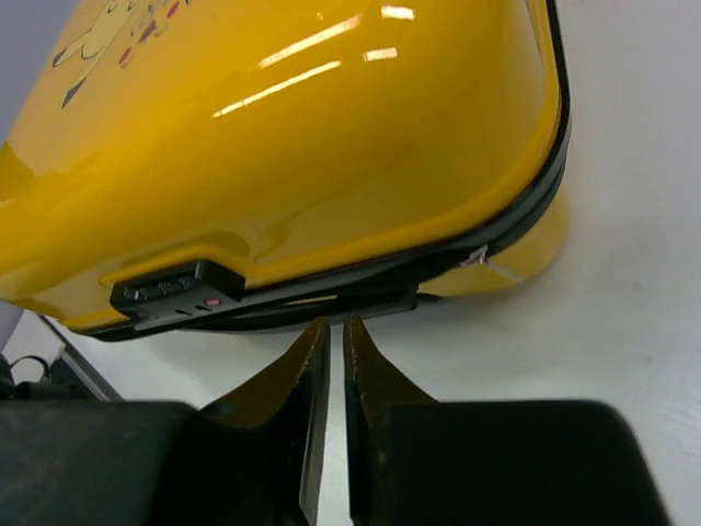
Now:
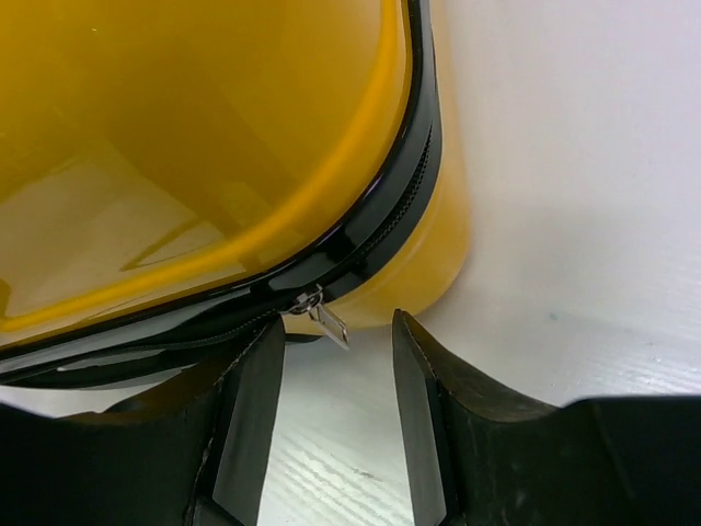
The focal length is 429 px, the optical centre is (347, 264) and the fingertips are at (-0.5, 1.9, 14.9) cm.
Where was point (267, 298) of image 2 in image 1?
[452, 254]
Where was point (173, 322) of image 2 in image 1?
[376, 270]
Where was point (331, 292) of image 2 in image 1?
[494, 248]
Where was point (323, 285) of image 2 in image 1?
[489, 244]
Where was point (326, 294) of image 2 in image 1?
[490, 250]
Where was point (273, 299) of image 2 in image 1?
[456, 254]
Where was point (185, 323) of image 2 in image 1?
[385, 271]
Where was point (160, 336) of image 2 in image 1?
[362, 281]
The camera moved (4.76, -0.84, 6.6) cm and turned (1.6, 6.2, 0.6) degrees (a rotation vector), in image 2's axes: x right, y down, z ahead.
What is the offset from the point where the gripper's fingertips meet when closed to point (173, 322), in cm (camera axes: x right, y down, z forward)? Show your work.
Same point in image 1: (376, 270)
Lens distortion: small
Without the rotation = (376, 270) rotated by (-1.6, -6.2, -0.6) degrees = (330, 282)
Disparity in x = 330 - 173 = 157 px
Pixels from centre = 330 - 347 = -17 px
Depth = (focal length * move right - pixels from centre * move ahead) / disparity = (429 * 4.76 - (-17) * 6.6) / 157 = (2042.04 - (-112.2)) / 157 = 2154.24 / 157 = 13.7 cm
Right of the camera = (x - centre x) * depth / focal length = (173 - 347) * 13.7 / 429 = -5.6 cm
Down from the camera = (y - centre y) * depth / focal length = (322 - 264) * 13.7 / 429 = 1.9 cm
From the fingertips = (right, down, depth) - fingertips = (-5.6, 1.9, 13.7) - (-0.5, 1.9, 14.9) = (-5.1, 0.0, -1.2) cm
Would closing now pinch that exact spot? no
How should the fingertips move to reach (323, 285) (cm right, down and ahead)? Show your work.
Same point in image 1: (489, 244)
Lens distortion: small
Without the rotation = (489, 244) rotated by (-1.6, -6.2, -0.6) degrees = (439, 255)
Disparity in x = 439 - 323 = 116 px
Pixels from centre = 439 - 347 = 92 px
Depth = (focal length * move right - pixels from centre * move ahead) / disparity = (429 * 4.76 - 92 * 6.6) / 116 = (2042.04 - 607.2) / 116 = 1434.84 / 116 = 12.4 cm
Right of the camera = (x - centre x) * depth / focal length = (323 - 347) * 12.4 / 429 = -0.7 cm
Down from the camera = (y - centre y) * depth / focal length = (285 - 264) * 12.4 / 429 = 0.6 cm
From the fingertips = (right, down, depth) - fingertips = (-0.7, 0.6, 12.4) - (-0.5, 1.9, 14.9) = (-0.2, -1.3, -2.5) cm
Would closing now pinch that exact spot? no
